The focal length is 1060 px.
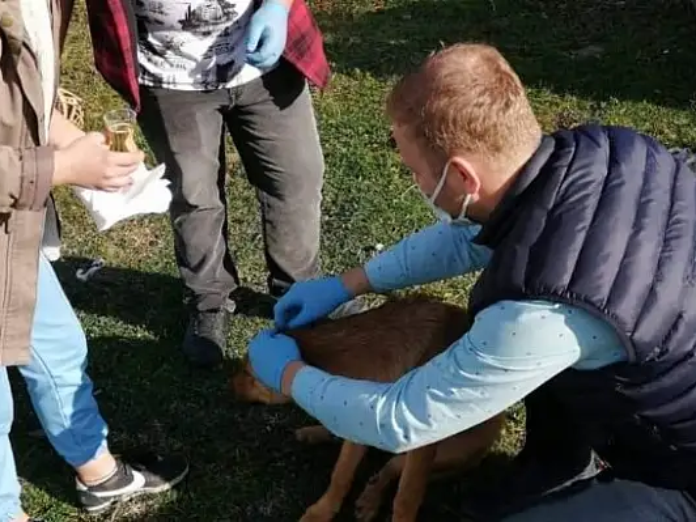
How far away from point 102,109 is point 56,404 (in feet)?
9.91

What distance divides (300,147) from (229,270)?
65 cm

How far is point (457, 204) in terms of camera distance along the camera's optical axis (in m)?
2.24

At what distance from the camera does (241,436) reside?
3559 mm

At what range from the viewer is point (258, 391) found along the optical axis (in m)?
3.42

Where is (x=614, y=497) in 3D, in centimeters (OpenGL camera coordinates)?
(70, -62, -279)

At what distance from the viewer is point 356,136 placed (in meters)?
5.20

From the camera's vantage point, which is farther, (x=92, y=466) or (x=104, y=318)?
(x=104, y=318)

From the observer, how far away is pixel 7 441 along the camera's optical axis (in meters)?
2.85

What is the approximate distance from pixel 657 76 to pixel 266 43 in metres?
2.94

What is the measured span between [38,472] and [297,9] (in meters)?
1.76

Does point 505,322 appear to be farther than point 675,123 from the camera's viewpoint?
No

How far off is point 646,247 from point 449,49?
57 cm

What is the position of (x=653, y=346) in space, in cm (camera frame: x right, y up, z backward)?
(62, -17, -214)

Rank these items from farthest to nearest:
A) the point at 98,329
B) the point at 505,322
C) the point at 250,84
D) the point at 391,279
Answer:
the point at 98,329
the point at 250,84
the point at 391,279
the point at 505,322

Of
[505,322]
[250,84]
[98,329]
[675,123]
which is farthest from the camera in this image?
[675,123]

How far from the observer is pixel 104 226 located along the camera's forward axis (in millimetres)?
2794

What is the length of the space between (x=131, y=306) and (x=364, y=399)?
2.05 metres

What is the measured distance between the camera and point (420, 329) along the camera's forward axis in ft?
9.63

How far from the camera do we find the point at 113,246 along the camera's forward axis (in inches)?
179

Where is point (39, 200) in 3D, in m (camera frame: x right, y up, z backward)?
(-0.68, 0.13, -2.31)

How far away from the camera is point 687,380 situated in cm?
223

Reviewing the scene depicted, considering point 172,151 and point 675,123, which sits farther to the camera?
point 675,123
